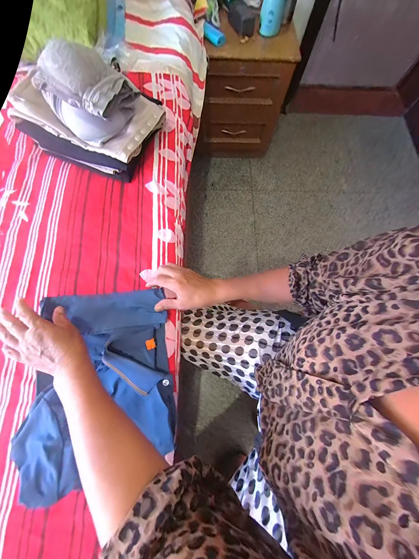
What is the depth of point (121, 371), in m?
0.34
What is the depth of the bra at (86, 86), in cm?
41.3
